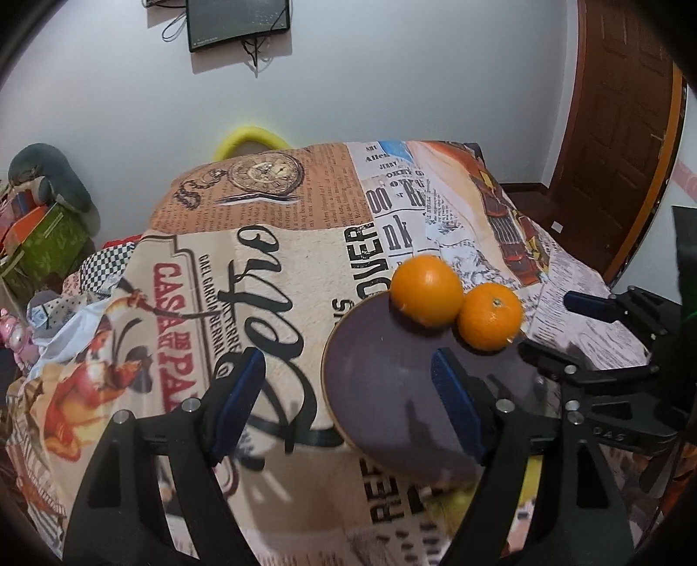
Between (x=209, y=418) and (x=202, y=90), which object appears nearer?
(x=209, y=418)

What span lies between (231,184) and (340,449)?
37.5 cm

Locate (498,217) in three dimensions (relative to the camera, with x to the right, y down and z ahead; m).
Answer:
(0.228, -0.096, 0.358)

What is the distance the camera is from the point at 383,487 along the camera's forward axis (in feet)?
0.473

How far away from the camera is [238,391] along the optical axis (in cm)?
8.1

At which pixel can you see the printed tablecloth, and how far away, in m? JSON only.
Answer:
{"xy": [183, 314], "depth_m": 0.251}

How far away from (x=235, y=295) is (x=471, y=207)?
1.095 ft

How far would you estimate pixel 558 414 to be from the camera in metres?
0.168

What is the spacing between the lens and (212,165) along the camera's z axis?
41.2cm

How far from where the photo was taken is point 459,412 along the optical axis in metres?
0.074

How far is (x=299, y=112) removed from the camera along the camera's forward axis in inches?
38.32

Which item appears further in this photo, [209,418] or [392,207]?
[392,207]

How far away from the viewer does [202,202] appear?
338 mm

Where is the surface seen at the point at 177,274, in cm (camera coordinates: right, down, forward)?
(-20.9, -0.7, 27.8)

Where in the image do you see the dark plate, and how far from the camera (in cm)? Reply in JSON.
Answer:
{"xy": [379, 383], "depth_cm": 20.0}

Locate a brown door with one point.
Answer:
(627, 122)

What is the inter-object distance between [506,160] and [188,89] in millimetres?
1857

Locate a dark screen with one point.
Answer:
(237, 19)

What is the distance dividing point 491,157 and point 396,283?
5.476 ft

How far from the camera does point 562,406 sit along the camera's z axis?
0.312ft

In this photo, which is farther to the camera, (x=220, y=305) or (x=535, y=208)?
(x=535, y=208)

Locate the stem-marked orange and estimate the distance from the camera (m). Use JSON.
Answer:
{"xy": [489, 315], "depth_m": 0.202}
